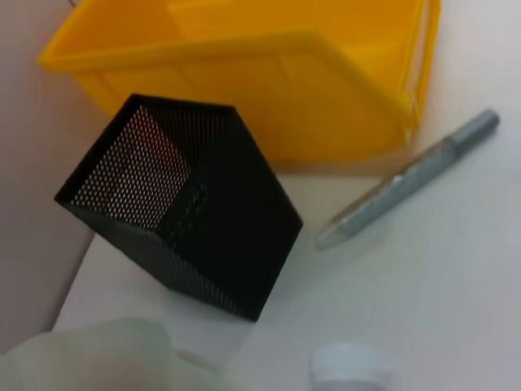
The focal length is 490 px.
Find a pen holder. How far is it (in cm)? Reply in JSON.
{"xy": [232, 212], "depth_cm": 24.8}
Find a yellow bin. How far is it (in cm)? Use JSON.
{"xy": [324, 77], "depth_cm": 25.7}
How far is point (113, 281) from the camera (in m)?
0.35
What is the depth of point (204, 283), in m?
0.25
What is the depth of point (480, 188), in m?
0.28
